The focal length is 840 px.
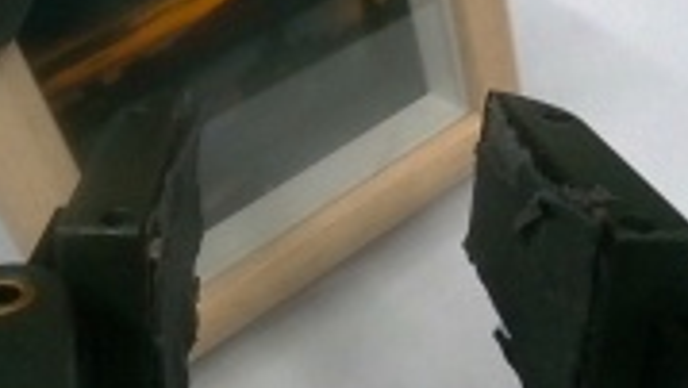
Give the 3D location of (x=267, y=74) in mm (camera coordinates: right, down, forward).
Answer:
(-16, -24, 169)

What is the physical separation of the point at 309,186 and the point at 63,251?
0.116 meters

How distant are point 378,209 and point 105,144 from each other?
0.107 meters

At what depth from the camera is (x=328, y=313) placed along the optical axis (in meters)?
0.199

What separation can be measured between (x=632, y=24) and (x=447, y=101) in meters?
0.086

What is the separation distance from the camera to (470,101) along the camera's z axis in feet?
0.650

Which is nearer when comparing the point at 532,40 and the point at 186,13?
the point at 186,13

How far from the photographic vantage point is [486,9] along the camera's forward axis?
0.186 m

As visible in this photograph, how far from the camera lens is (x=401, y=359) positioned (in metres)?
0.193

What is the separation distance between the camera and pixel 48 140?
130 mm

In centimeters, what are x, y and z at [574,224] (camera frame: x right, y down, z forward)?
(2.1, 0.3, 8.0)

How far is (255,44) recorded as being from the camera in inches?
6.45

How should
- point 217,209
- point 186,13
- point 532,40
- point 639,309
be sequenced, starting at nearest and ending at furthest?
1. point 639,309
2. point 186,13
3. point 217,209
4. point 532,40

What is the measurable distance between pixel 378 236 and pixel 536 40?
0.271ft

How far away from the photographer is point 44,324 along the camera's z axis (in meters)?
0.065

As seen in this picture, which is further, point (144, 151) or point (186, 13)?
point (186, 13)

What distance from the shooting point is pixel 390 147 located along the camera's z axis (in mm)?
192

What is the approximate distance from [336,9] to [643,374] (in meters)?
0.110

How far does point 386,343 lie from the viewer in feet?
0.640

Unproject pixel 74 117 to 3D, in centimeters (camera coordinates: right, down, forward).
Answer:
(-4.6, -1.3, 13.7)

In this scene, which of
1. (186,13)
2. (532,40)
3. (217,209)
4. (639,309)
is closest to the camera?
(639,309)

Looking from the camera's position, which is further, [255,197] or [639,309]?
[255,197]

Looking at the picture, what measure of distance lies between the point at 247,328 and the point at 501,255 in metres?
0.110
